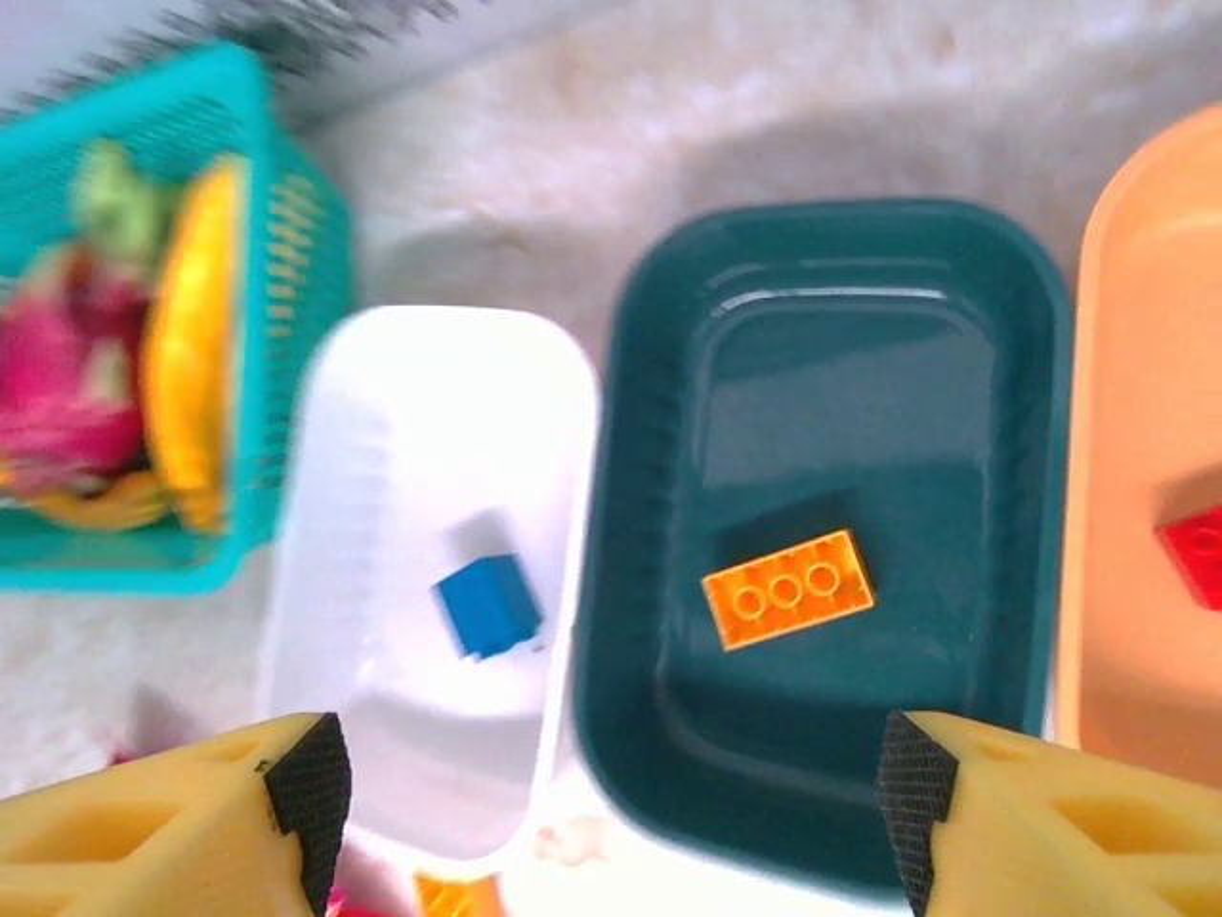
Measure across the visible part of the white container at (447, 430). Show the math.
True size ≈ 24.6 cm
Opposite edges: (391, 855), (458, 309)
Apparent size = √((458 − 391)² + (855 − 309)²) = 550 px
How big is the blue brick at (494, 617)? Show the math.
True size ≈ 4.4 cm
Opposite edges: (471, 564), (508, 648)
Apparent size = √((508 − 471)² + (648 − 564)²) = 92 px
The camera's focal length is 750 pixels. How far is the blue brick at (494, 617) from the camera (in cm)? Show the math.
Distance = focal length × true size ÷ apparent size = 750 × 4.4 ÷ 92 = 35.9 cm
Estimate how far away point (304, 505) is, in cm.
37.3
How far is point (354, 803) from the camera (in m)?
0.36
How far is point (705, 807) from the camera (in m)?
0.31
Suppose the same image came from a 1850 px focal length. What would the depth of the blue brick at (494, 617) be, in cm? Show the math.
Distance = focal length × true size ÷ apparent size = 1850 × 4.4 ÷ 92 = 88.5 cm
